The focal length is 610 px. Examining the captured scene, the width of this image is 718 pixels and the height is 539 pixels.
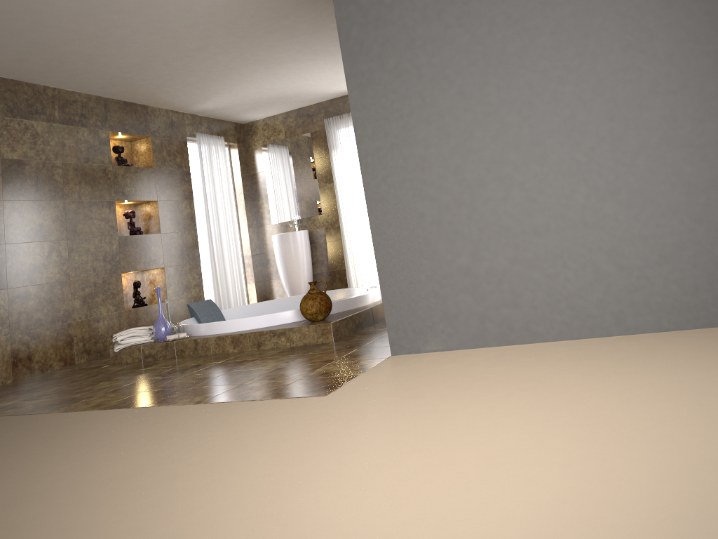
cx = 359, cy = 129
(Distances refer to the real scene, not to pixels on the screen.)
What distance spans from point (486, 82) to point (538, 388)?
1516mm

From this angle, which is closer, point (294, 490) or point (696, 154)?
point (294, 490)

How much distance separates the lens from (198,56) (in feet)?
18.1

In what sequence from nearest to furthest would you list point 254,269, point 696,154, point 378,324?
point 696,154 → point 378,324 → point 254,269

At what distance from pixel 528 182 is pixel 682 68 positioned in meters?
0.86

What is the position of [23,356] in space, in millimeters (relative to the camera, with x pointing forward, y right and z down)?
(4836, -2677, 1809)

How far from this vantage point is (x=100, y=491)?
179 centimetres

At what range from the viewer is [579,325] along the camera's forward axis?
2795mm

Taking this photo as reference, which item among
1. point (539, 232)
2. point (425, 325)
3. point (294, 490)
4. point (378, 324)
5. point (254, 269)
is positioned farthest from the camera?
point (254, 269)

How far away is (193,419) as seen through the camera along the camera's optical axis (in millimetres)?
2494

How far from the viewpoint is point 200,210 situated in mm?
8149

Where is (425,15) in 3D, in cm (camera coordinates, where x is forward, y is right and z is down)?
(328, 36, -62)

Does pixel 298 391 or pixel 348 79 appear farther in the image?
pixel 348 79

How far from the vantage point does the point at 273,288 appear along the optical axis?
7.91 metres

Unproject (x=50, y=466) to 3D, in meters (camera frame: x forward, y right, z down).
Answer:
(2.15, -1.10, 1.19)

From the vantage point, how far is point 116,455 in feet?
7.05

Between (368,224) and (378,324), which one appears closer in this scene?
(378,324)

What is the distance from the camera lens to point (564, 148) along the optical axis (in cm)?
290

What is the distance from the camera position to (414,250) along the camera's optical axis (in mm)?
3170

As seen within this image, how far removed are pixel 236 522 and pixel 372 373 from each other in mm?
1453

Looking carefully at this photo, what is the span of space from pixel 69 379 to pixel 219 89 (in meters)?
3.24

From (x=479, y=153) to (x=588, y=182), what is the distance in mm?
537

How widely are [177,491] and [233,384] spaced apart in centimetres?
144
